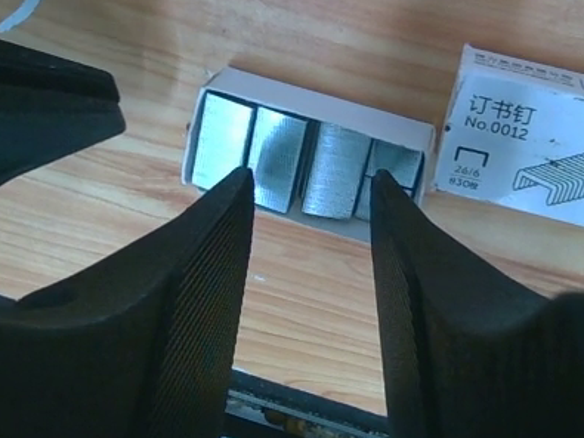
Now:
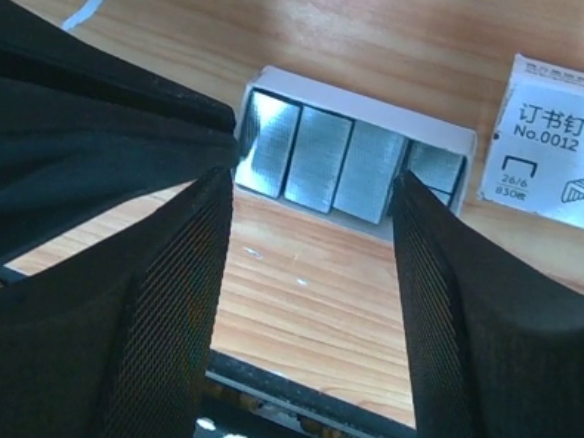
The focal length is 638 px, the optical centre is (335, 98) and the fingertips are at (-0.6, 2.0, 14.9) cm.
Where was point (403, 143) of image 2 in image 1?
[363, 141]
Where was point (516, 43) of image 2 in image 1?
[465, 34]
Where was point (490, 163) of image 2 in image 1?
[442, 154]
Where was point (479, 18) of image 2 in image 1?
[428, 10]
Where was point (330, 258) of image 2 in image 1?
[286, 253]
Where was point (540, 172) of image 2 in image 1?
[491, 161]
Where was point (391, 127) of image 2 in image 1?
[346, 125]
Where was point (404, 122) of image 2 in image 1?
[360, 118]
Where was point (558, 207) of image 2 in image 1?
[510, 195]
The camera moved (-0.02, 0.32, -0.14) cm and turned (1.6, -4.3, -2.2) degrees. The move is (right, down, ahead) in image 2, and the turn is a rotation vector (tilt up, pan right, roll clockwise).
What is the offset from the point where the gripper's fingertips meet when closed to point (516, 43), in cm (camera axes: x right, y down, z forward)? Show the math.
Match in image 1: (465, 34)
Lens distortion: small
With the camera's turn undone = (465, 34) rotated by (-1.6, 4.3, 2.2) degrees = (517, 57)
Shift in y = 57 − 43 = 14 px
Pixels from centre = 57 − 98 = -41 px
Depth = (focal length × move down − pixels from centre × move ahead) / shift = (638 × 0.32 − (-41) × (-0.14)) / 14 = (204.16 − 5.74) / 14 = 198.42 / 14 = 14.2 cm
Right of the camera = (x − centre x) × depth / focal length = (516 − 335) × 14.2 / 638 = 4.0 cm
Down from the camera = (y − centre y) × depth / focal length = (43 − 98) × 14.2 / 638 = -1.2 cm
From the fingertips = (right, down, depth) − fingertips = (4.0, -1.2, 14.2) − (-0.6, 2.0, 14.9) = (4.6, -3.2, -0.7) cm
Would closing now pinch that exact spot? no
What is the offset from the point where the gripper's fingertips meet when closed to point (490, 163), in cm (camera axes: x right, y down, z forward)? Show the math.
Match in image 1: (442, 154)
Lens distortion: small
With the camera's turn undone = (442, 154) rotated by (-1.6, 4.3, 2.2) degrees = (490, 178)
Shift in y = 178 − 163 = 15 px
Pixels from centre = 178 − 98 = 80 px
Depth = (focal length × move down − pixels from centre × move ahead) / shift = (638 × 0.32 − 80 × (-0.14)) / 15 = (204.16 − (-11.2)) / 15 = 215.36 / 15 = 14.4 cm
Right of the camera = (x − centre x) × depth / focal length = (490 − 335) × 14.4 / 638 = 3.5 cm
Down from the camera = (y − centre y) × depth / focal length = (163 − 98) × 14.4 / 638 = 1.5 cm
From the fingertips = (right, down, depth) − fingertips = (3.5, 1.5, 14.4) − (-0.6, 2.0, 14.9) = (4.1, -0.5, -0.5) cm
Would closing now pinch that exact spot? maybe
